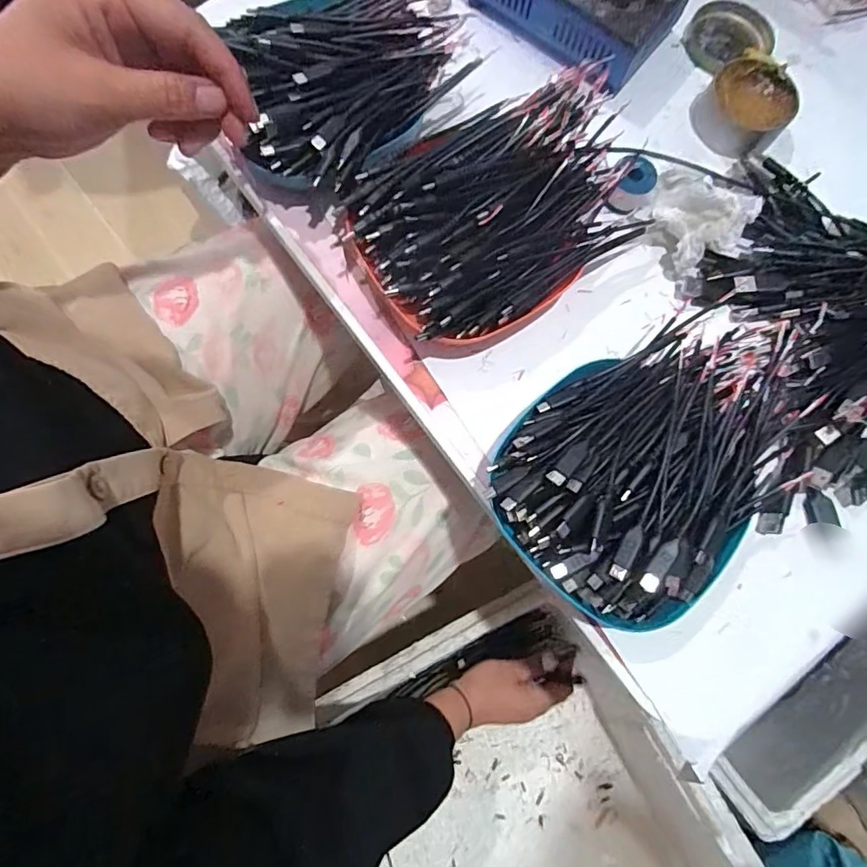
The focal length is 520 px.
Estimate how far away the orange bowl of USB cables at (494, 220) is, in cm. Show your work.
Opposite edges: (358, 250), (614, 114)
Physical size ≈ 18.6 cm
Size in pixels = √((614 - 358)² + (250 - 114)²) = 290 px
Depth = focal length · physical size / size in pixels = 520 · 18.6 / 290 = 33.4 cm
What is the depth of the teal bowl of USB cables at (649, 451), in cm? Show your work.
Opposite edges: (809, 329), (563, 594)
Physical size ≈ 21.2 cm
Size in pixels = √((809 - 563)² + (594 - 329)²) = 362 px
Depth = focal length · physical size / size in pixels = 520 · 21.2 / 362 = 30.5 cm
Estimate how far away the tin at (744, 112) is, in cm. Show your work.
Opposite edges: (784, 66), (708, 148)
Physical size ≈ 8.4 cm
Size in pixels = √((784 - 708)² + (148 - 66)²) = 112 px
Depth = focal length · physical size / size in pixels = 520 · 8.4 / 112 = 39.0 cm
